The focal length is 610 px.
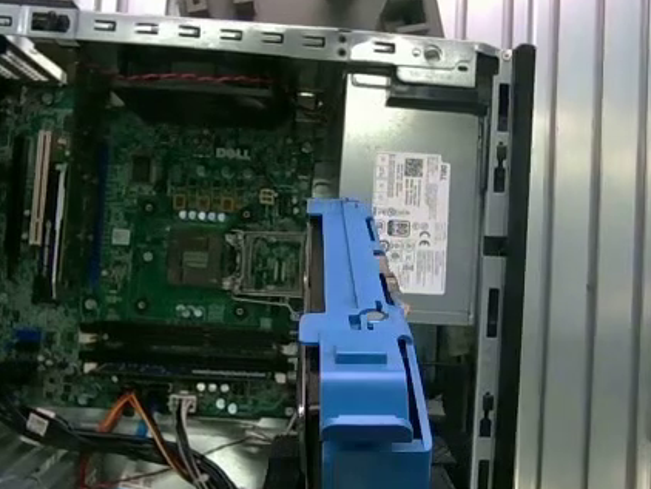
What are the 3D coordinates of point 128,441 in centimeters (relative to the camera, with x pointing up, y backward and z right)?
(-13.4, -41.6, -13.4)

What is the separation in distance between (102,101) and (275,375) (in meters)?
0.241

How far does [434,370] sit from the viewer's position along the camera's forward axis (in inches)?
13.60

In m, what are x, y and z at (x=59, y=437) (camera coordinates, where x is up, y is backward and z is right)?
(-0.125, -0.394, -0.173)

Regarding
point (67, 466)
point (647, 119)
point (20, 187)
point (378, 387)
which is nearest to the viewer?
point (378, 387)

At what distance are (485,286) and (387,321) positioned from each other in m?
0.207

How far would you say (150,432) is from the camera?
41.9cm

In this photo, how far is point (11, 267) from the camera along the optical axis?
1.485 ft

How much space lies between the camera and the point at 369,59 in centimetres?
32.7

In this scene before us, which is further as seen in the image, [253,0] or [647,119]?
[647,119]

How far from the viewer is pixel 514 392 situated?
1.078 feet

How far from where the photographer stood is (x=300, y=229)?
0.474 metres

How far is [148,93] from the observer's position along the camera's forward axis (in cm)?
34.3

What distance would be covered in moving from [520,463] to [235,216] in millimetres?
307

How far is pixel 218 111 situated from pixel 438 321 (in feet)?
0.595

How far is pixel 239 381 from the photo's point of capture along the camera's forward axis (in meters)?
0.464

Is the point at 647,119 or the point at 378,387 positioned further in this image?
the point at 647,119

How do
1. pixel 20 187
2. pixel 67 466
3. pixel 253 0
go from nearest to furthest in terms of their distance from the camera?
pixel 67 466, pixel 20 187, pixel 253 0

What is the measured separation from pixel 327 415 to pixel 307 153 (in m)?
0.376

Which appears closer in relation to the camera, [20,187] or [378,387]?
[378,387]

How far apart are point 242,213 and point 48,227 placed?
140mm

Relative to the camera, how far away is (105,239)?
464mm

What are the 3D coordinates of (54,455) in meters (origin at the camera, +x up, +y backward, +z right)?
(-0.140, -0.404, -0.180)
